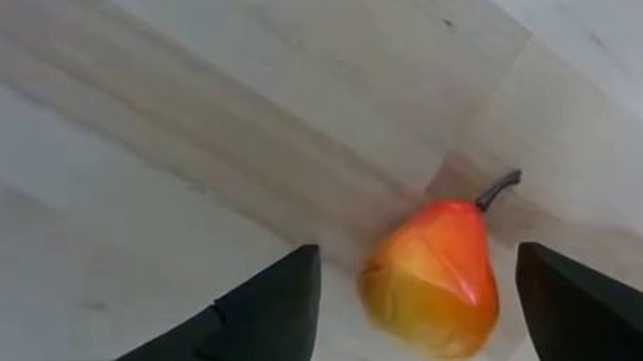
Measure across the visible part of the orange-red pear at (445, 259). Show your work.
Physical size ≈ 2.5 cm
Endpoints: (374, 248), (492, 267)
Size in pixels = √((492 − 374)² + (267 − 248)²) = 120 px
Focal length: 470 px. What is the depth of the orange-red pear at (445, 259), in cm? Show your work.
Distance from the camera = focal length × physical size ÷ size in pixels = 470 × 2.5 ÷ 120 = 9.8 cm
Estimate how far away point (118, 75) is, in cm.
9.5
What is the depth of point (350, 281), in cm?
11.4
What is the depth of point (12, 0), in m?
0.089
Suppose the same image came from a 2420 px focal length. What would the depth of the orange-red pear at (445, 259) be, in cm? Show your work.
Distance from the camera = focal length × physical size ÷ size in pixels = 2420 × 2.5 ÷ 120 = 50.4 cm
